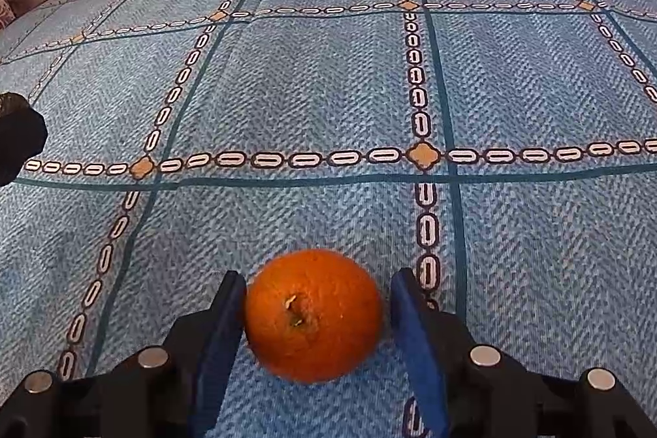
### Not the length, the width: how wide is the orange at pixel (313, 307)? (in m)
approximately 0.037 meters

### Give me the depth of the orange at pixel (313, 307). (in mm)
approximately 96 millimeters

